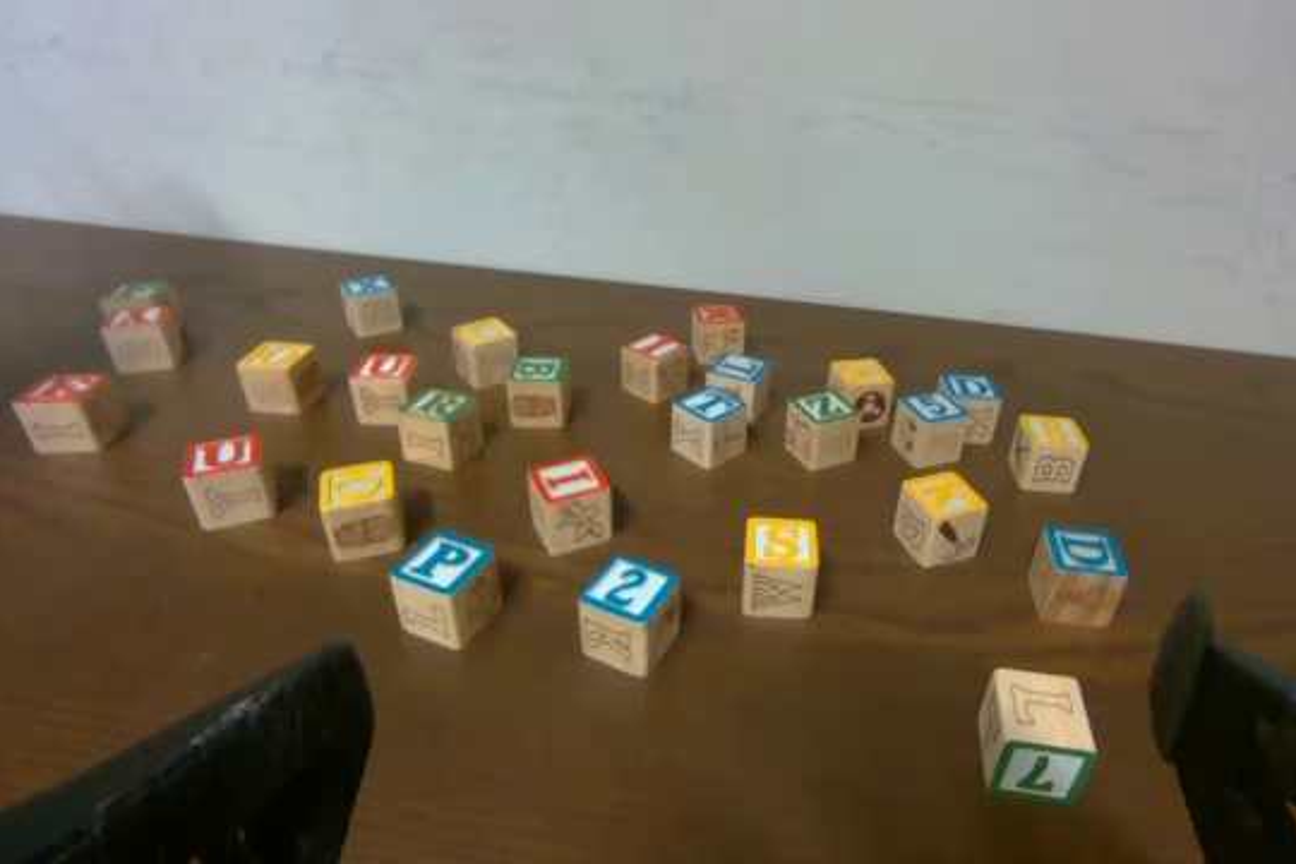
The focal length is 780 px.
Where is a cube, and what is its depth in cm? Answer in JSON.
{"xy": [1033, 721], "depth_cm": 25.8}
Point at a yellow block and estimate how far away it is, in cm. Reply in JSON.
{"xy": [356, 483], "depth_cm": 34.0}
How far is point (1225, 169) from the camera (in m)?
0.531
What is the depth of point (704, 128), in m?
0.562
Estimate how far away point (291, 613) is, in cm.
31.6
